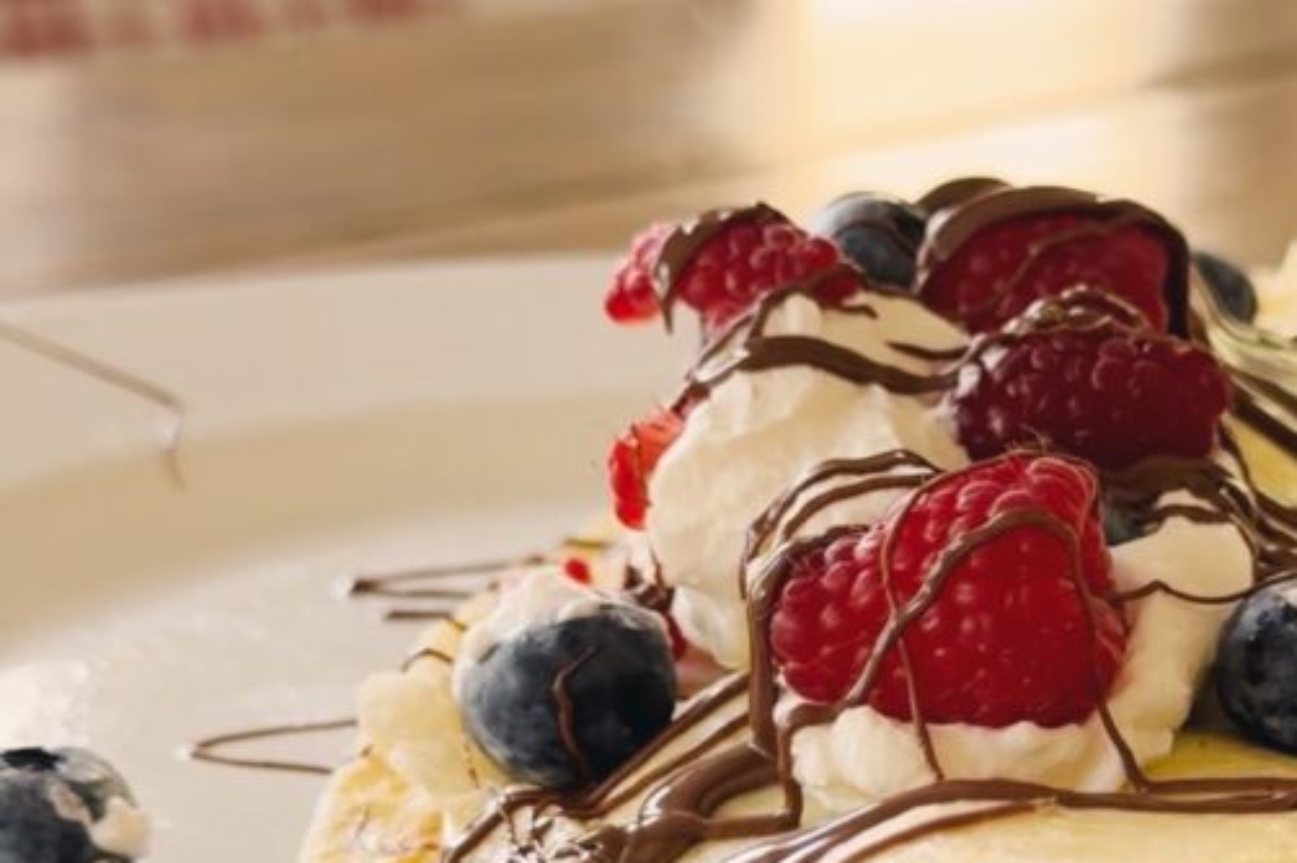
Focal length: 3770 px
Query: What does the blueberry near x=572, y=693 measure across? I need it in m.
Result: That'd be about 0.017 meters.
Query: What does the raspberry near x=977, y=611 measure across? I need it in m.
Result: That'd be about 0.024 meters.
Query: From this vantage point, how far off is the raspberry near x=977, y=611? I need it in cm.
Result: Estimated at 26.3 centimeters.
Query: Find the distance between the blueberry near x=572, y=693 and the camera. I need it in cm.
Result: The camera is 29.8 centimeters from the blueberry near x=572, y=693.
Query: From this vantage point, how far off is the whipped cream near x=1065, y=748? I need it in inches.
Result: Around 10.5 inches.
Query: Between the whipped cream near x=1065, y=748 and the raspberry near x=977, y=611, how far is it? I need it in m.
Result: It comes to 0.012 meters.
